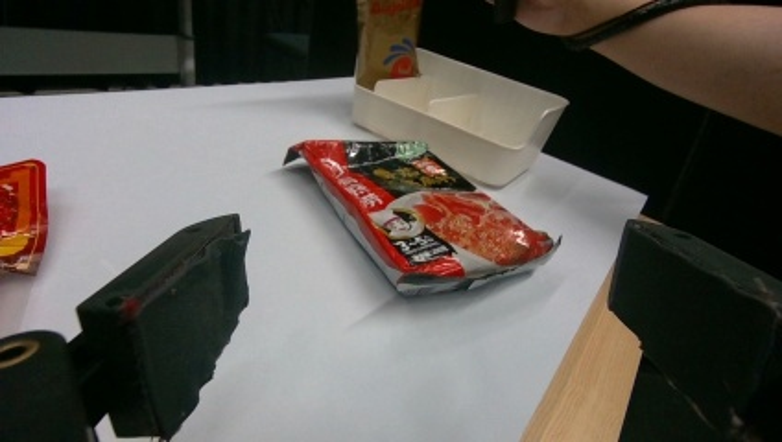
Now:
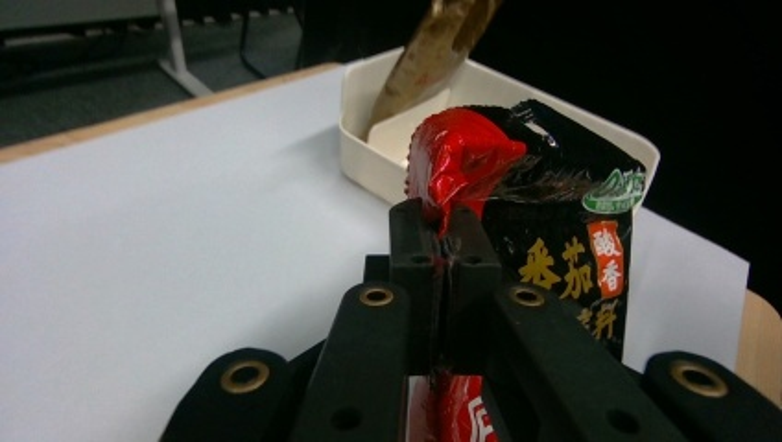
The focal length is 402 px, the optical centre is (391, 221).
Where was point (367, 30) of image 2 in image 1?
hidden
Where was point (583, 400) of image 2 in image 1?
on the gripper
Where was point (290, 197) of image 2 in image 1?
[317, 129]
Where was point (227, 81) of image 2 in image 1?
hidden
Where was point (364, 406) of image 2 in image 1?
on the gripper
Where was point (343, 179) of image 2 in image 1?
[354, 126]
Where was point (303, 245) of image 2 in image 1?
hidden
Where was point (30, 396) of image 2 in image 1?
[165, 179]
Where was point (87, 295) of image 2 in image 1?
[189, 149]
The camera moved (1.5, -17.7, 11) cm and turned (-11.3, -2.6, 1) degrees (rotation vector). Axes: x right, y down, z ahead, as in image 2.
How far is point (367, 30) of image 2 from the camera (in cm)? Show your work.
Same point in image 1: hidden, so can't triangulate
Depth ~ 134.5 cm
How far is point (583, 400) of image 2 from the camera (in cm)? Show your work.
Same point in image 1: it moves with the camera, so can't triangulate
Depth ~ 5.0 cm
